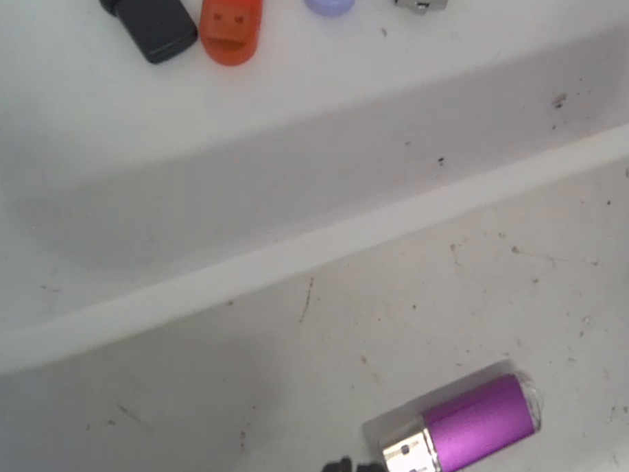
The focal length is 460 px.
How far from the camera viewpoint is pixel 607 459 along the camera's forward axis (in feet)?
0.455

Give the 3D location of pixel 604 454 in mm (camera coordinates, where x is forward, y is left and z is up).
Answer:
(139, -93, -65)

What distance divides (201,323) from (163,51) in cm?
7.6

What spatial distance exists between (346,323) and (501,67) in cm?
9.8

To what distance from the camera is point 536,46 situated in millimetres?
156

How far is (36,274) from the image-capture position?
0.451 feet

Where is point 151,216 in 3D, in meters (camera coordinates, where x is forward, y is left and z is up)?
(0.141, 0.047, 0.005)

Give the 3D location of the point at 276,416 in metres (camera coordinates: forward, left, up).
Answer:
(0.136, 0.010, -0.049)

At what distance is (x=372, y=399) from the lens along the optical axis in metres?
0.138

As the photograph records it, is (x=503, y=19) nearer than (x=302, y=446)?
No

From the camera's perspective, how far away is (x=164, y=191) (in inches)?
5.60

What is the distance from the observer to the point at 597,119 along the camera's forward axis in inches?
6.06

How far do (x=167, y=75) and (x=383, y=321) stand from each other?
0.319 feet

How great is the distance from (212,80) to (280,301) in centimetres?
6.8

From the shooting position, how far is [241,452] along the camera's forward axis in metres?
0.135

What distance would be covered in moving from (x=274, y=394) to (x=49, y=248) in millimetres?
74

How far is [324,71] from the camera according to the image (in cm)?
15.0

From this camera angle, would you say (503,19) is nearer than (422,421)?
No

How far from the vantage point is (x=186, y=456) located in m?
0.134

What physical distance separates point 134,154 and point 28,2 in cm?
5.4
